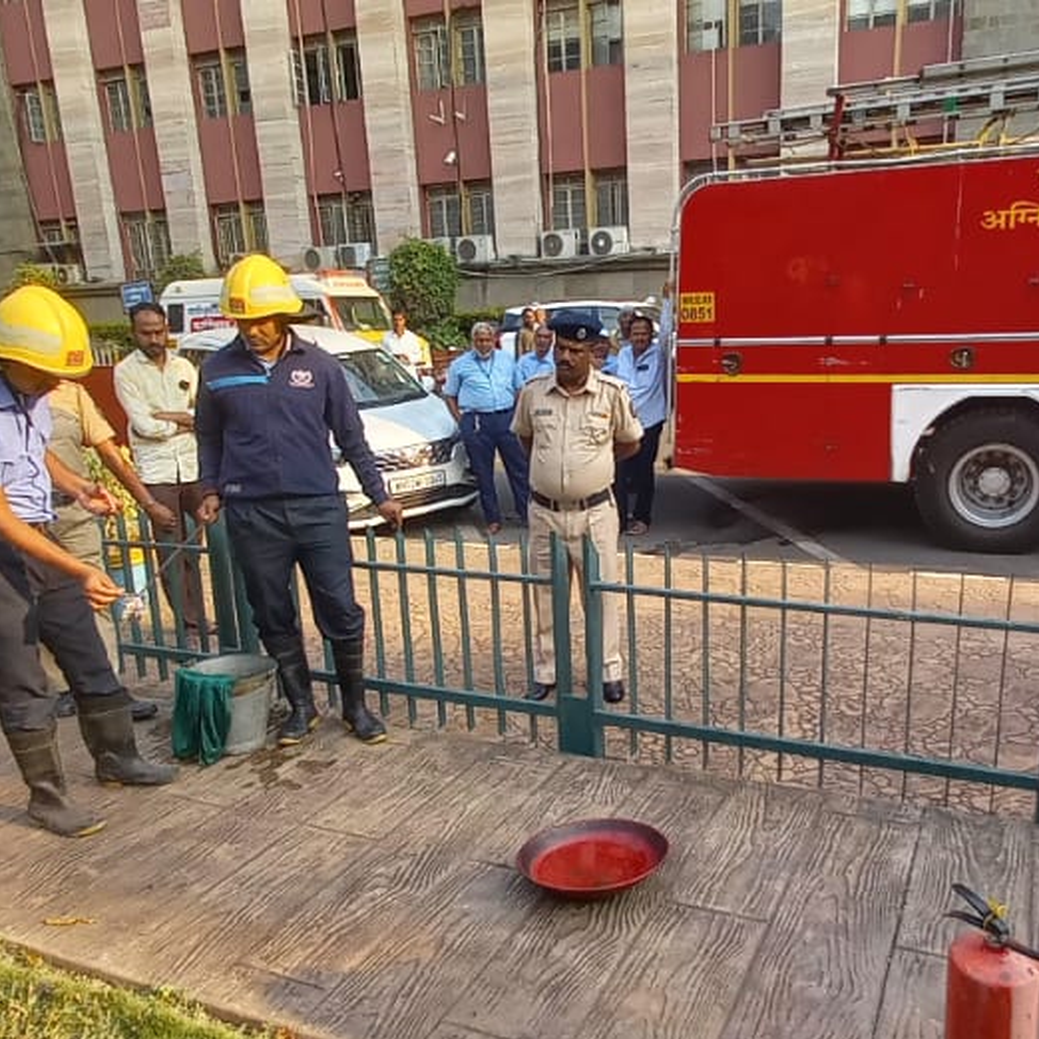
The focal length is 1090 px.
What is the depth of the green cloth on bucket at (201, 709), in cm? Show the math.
Endpoints: (204, 671), (196, 764)
True size: about 35.1 cm
Apparent size = sqrt((204 - 196)^2 + (764 - 671)^2) = 93 px
Depth = focal length * true size / apparent size = 1090 * 35.1 / 93 = 411.4 cm
